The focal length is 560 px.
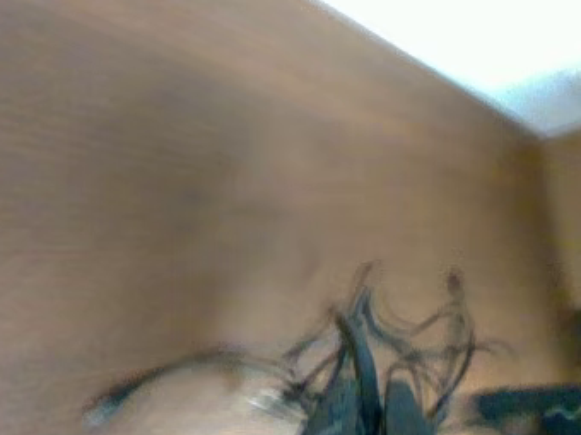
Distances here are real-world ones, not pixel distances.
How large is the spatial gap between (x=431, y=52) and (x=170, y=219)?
47.3 centimetres

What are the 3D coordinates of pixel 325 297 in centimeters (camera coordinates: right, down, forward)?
(3.4, 7.4, 51.4)

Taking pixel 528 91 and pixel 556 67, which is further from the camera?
pixel 528 91

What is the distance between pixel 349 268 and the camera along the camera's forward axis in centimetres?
54.6

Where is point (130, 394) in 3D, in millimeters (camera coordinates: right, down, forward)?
(-99, 113, 374)

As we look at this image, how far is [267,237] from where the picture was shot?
0.482 m

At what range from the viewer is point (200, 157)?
0.452 meters

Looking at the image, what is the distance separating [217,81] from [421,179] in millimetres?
303

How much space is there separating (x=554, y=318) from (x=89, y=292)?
77.4 centimetres

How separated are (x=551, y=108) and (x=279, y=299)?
2.256 ft

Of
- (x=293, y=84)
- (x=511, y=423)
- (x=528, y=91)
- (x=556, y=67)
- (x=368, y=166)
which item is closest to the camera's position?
(x=511, y=423)

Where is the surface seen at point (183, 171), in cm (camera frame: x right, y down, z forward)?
(-7.8, -3.5, 43.8)

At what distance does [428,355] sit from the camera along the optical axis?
0.607m

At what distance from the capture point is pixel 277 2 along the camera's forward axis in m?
0.556

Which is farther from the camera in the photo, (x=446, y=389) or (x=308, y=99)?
(x=446, y=389)

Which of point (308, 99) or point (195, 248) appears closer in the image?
point (195, 248)

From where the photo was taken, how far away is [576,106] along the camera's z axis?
906 mm

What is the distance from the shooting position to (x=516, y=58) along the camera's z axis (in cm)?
75.3

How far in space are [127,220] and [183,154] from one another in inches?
2.86

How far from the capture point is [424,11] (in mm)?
643

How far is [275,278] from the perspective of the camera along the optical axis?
478mm

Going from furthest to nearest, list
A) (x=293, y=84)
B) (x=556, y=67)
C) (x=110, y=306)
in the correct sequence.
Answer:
(x=556, y=67)
(x=293, y=84)
(x=110, y=306)

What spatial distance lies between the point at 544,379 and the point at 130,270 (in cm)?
67.6
